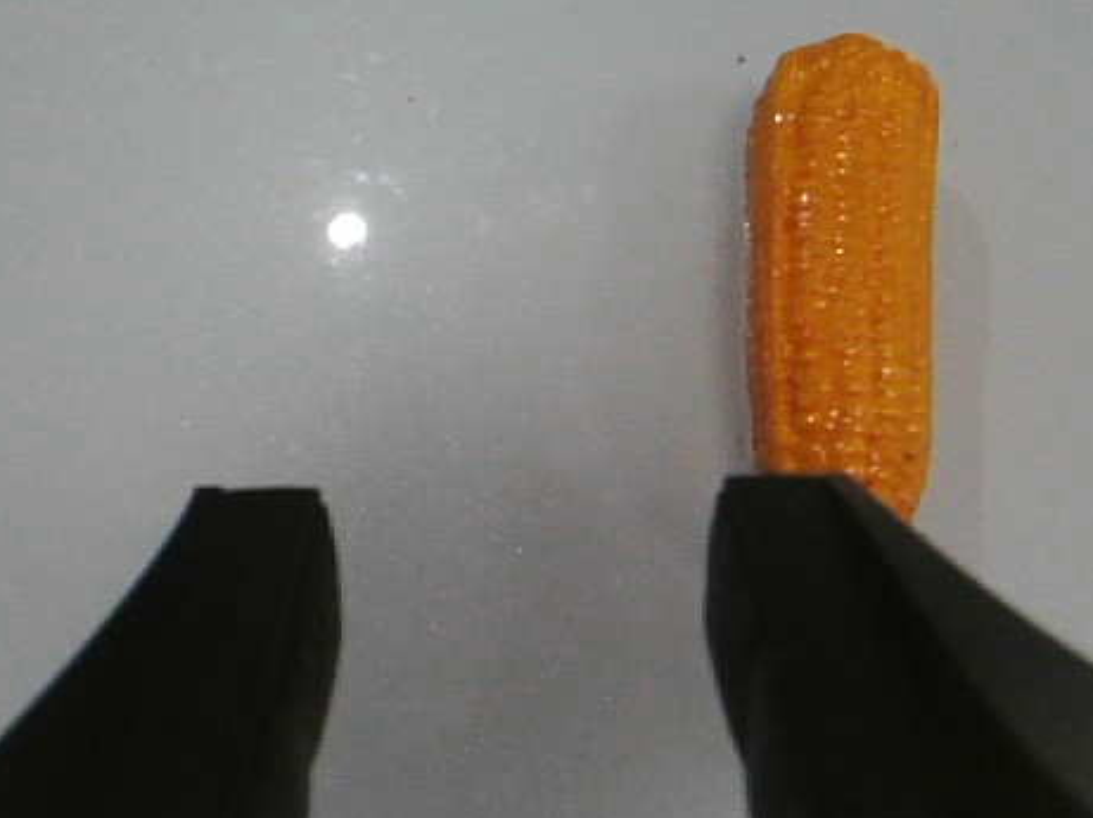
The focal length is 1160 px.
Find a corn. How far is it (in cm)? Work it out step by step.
Pixel: (842, 138)
Edges: (749, 273), (929, 277)
Span in pixels = √((929 − 749)² + (277 − 273)²) = 180 px
True span ≈ 4.1 cm
Depth = focal length × true span ÷ span in pixels = 1160 × 4.1 ÷ 180 = 26.4 cm
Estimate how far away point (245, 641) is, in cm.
8.8
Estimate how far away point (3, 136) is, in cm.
37.4
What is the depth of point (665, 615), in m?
0.278
